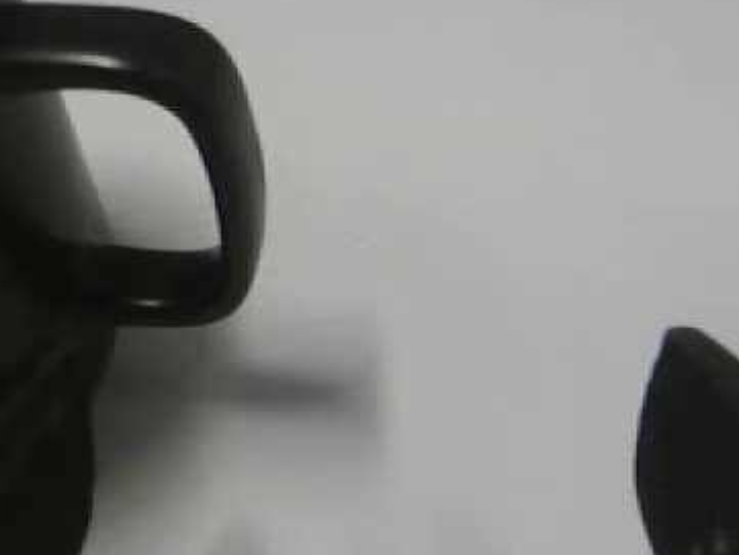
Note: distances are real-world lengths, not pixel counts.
The distance of the point at <50, 543> from the point at <449, 115> is about 135 mm.
The distance of the point at <680, 48> from the point at <1, 162> is about 163 mm.
The distance of the point at <463, 539> from the point at <435, 488> is about 9 mm.
Between the point at <50, 543> and the point at <355, 332>, the nearer to the camera turns out to be the point at <50, 543>.
From where the picture was taken, the point at <449, 115> is about 217 mm away.
Depth comparison of the point at <680, 48> and the point at <435, 488>: the farther is the point at <680, 48>.
From the lens, the point at <1, 162> is about 131 mm away.
The camera is separated from the point at <463, 539> by 157 mm.
